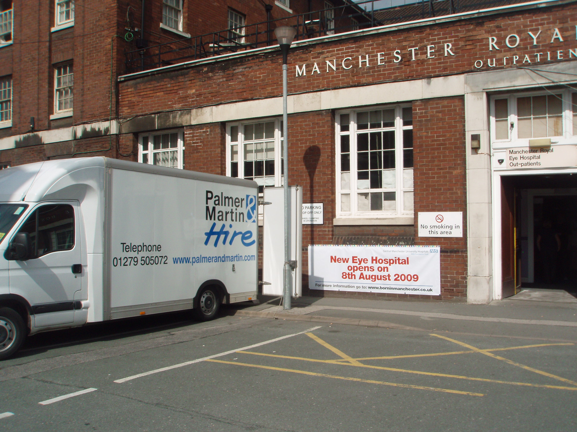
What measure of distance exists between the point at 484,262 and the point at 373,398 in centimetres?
673

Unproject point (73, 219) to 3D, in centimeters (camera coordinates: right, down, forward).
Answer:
(-323, 5, 768)

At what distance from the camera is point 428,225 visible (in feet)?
37.7

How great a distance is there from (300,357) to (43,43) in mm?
15675

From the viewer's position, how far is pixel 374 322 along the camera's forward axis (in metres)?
9.22

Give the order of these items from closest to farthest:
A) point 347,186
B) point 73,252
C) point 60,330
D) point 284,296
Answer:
point 73,252, point 60,330, point 284,296, point 347,186

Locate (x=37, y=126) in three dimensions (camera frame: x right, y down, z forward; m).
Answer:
(-8.71, -3.12, 17.77)

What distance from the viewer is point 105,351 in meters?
7.33

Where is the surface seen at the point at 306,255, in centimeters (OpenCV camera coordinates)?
(44, 100, 1289)

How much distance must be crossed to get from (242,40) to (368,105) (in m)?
9.68

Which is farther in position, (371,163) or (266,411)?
(371,163)

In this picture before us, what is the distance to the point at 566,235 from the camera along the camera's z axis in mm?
14750

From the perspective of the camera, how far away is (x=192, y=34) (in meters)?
17.9

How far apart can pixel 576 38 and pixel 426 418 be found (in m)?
9.18

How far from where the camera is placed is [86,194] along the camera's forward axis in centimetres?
780

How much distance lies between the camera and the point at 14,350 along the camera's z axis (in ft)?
22.6

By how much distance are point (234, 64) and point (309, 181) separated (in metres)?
3.97

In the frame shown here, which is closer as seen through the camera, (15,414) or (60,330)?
(15,414)

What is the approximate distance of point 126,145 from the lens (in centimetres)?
1580

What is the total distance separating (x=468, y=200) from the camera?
11117 millimetres

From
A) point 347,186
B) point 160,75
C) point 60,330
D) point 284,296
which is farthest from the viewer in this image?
point 160,75

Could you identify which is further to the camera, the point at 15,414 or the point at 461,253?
the point at 461,253

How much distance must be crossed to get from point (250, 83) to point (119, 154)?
5.05 meters
